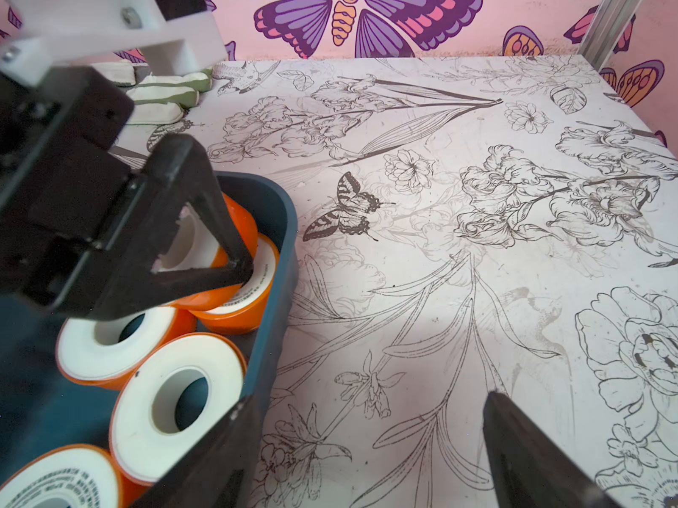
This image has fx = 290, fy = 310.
1. Compute the distance along the gripper's forward axis from the finger tips to the labelled roll at [148, 440].
[1] 5.5cm
[2] 0.7cm
[3] 2.8cm
[4] 1.4cm
3
2. Would you say the labelled roll at [148, 440] is left or right of the gripper?
[1] left
[2] right
1
3. Which way in the onboard image, up or down, gets the tool pointing at the labelled roll at [148, 440]?
[1] down
[2] up
1
